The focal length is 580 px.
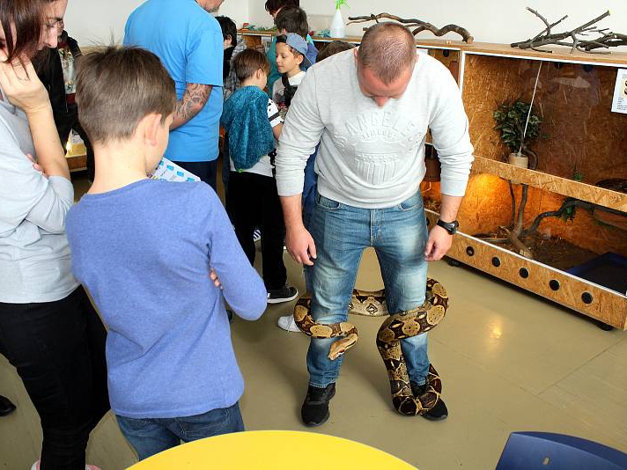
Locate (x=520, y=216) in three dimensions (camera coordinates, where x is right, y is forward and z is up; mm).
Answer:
(1384, 3838, 120)

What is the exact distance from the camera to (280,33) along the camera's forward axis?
3.76 metres

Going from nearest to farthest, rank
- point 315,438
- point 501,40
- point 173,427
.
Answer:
1. point 315,438
2. point 173,427
3. point 501,40

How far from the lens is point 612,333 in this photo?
3305 millimetres

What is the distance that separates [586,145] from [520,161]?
405mm

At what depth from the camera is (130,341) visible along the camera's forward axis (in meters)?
1.39

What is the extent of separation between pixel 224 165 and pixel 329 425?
1.66 m

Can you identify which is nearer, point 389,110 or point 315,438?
point 315,438

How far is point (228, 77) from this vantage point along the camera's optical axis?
3766 mm

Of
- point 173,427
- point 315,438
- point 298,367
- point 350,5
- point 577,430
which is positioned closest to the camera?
point 315,438

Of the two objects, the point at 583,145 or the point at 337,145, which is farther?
the point at 583,145

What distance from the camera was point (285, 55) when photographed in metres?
3.48

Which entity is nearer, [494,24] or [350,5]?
[494,24]

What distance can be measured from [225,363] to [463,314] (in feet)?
7.68

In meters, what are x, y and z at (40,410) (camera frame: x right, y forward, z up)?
(-0.80, 1.67, -0.51)

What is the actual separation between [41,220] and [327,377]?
5.02 feet

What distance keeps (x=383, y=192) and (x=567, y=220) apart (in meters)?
1.84

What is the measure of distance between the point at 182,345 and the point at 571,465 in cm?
89

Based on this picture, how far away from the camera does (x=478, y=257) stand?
3.98 metres

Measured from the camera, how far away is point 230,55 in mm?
4840

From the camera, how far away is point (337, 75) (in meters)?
2.13

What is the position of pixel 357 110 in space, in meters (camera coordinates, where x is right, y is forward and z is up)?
(0.16, 2.11, 0.46)

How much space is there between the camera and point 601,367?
9.79 ft
